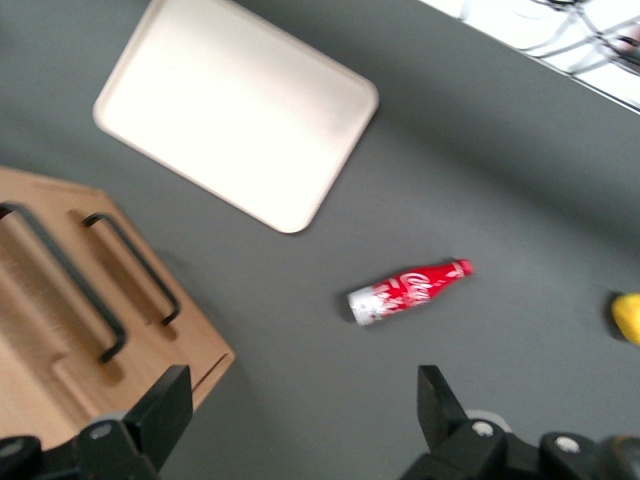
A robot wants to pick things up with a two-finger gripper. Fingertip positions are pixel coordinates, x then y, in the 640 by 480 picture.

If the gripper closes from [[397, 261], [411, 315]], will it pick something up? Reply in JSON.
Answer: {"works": true}

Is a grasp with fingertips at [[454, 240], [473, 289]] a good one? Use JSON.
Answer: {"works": false, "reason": "off_balance"}

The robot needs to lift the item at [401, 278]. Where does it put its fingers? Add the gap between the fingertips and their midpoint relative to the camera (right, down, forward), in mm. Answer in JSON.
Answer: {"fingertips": [[401, 265], [417, 307]], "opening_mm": 71, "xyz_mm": [132, 72, 600]}

